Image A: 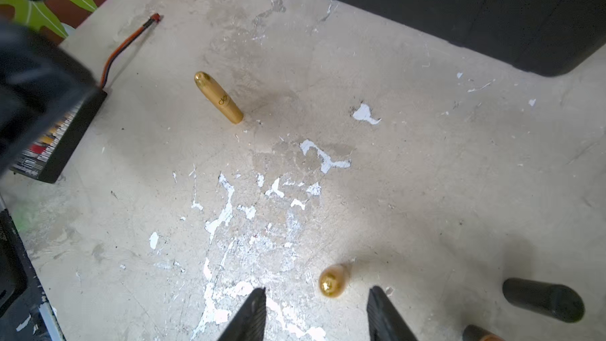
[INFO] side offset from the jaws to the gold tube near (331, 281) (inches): 0.4 right
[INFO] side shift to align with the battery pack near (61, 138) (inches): 14.0 left
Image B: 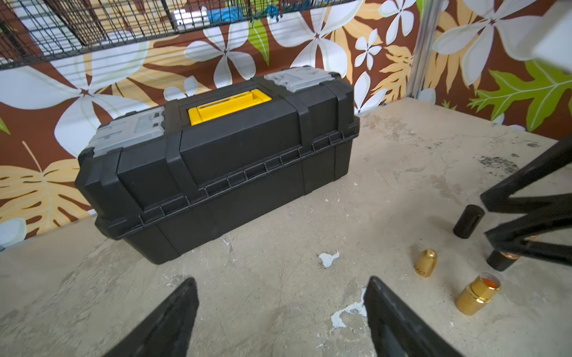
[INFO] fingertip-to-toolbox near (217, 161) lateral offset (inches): 3.6 left
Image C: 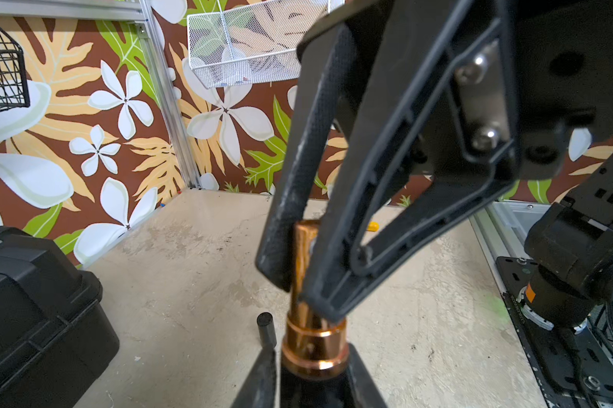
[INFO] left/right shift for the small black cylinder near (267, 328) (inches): 2.1 left
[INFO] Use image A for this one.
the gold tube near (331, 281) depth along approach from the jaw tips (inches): 1.5
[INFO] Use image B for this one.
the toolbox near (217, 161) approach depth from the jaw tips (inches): 7.5
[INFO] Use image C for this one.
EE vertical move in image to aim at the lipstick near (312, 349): up
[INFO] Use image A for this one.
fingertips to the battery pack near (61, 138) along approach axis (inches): 9.2
